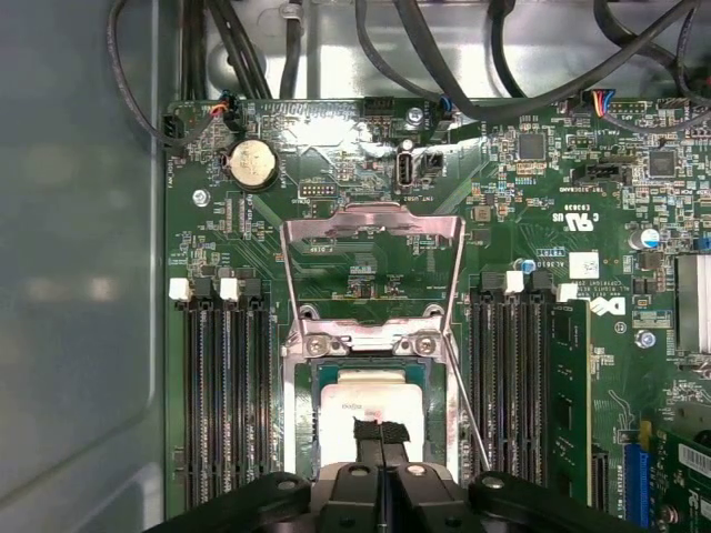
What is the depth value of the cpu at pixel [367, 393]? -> 18.3 centimeters
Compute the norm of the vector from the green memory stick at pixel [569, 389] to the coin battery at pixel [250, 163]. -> 16.0 centimeters
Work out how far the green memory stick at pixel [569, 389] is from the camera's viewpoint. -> 17.2 centimeters
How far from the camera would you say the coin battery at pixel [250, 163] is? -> 18.9 centimeters
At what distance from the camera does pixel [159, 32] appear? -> 19.3 centimeters
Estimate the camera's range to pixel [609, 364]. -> 19.3 centimeters
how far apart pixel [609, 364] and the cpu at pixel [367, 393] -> 10.8 centimeters
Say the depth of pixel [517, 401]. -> 19.1 centimeters
